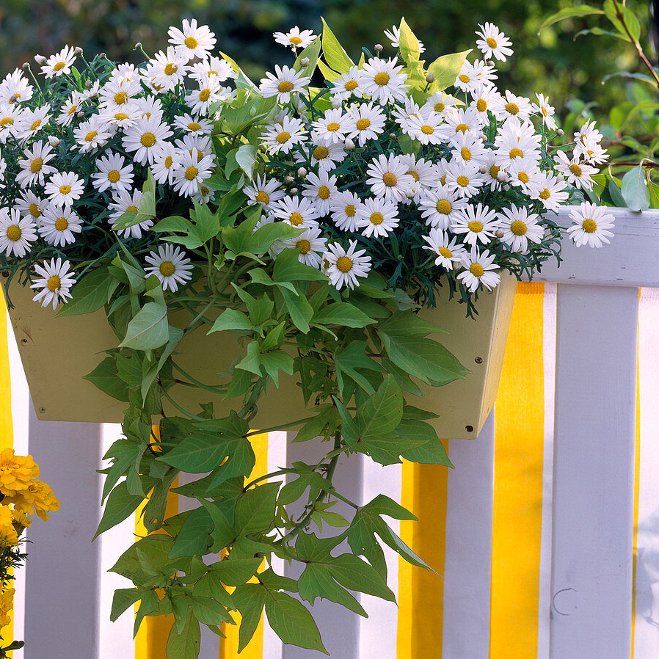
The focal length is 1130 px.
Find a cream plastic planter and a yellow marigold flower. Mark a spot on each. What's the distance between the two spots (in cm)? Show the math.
Cream plastic planter: pixel (214, 357), depth ≈ 118.3 cm
Yellow marigold flower: pixel (6, 470), depth ≈ 116.9 cm
Gap across the image ≈ 24.4 cm
Depth gap = 118.3 - 116.9 = 1.4 cm
Distance = √(gap across the image² + depth gap²) = √(24.4² + 1.4²) = 24.4 cm
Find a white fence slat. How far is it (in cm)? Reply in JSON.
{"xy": [592, 473], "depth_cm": 132.5}
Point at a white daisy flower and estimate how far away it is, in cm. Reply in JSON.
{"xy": [53, 282], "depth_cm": 108.2}
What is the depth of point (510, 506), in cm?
137.0
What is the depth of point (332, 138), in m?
1.07
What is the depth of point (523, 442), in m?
1.37
